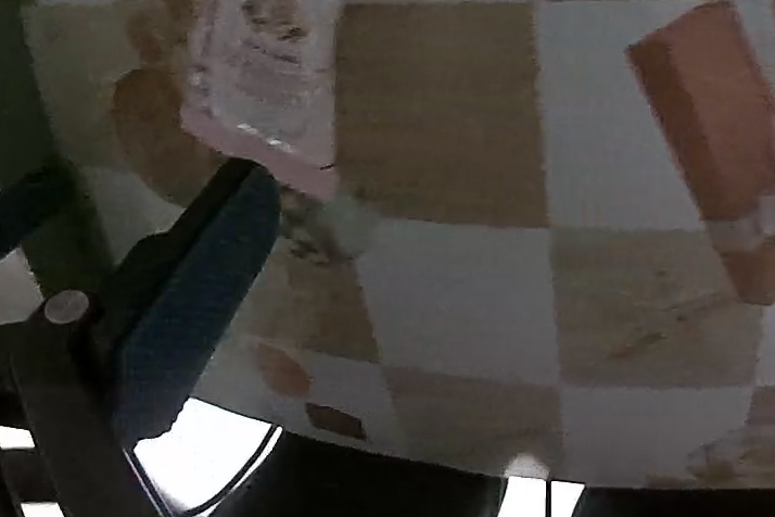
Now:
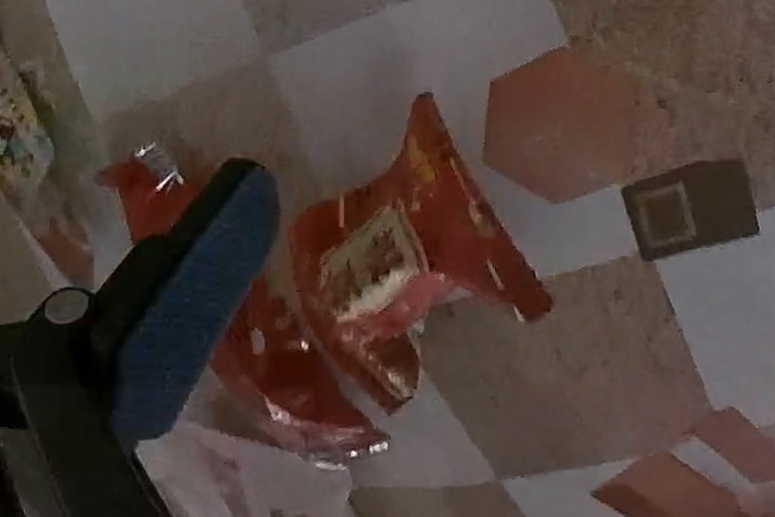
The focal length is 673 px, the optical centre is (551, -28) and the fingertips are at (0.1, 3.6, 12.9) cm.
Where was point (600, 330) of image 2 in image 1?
out of view
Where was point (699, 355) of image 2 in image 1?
out of view
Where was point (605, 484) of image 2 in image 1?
[647, 38]
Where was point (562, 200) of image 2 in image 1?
out of view
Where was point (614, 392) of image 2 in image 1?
out of view
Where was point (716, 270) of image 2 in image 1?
out of view
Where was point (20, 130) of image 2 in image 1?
out of view
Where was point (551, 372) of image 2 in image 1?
out of view
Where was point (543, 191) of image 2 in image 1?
out of view
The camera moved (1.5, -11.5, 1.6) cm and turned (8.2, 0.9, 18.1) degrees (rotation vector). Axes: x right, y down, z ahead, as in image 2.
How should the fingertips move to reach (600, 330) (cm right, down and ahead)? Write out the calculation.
In image 1: out of view, so can't triangulate
Estimated depth ≈ 14.4 cm
Right of the camera ≈ 1.2 cm
Down from the camera ≈ 8.5 cm
From the fingertips = (right, down, depth) − fingertips = (1.2, 8.5, 14.4) − (0.1, 3.6, 12.9) = (1.1, 4.9, 1.5) cm
If I closed now, would that point be between the fingertips? no
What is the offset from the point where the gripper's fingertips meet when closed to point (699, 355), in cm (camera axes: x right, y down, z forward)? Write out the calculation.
In image 1: out of view, so can't triangulate
Estimated depth ≈ 14.4 cm
Right of the camera ≈ 3.7 cm
Down from the camera ≈ 9.5 cm
From the fingertips = (right, down, depth) − fingertips = (3.7, 9.5, 14.4) − (0.1, 3.6, 12.9) = (3.6, 5.9, 1.5) cm
If I closed now, would that point be between the fingertips? no
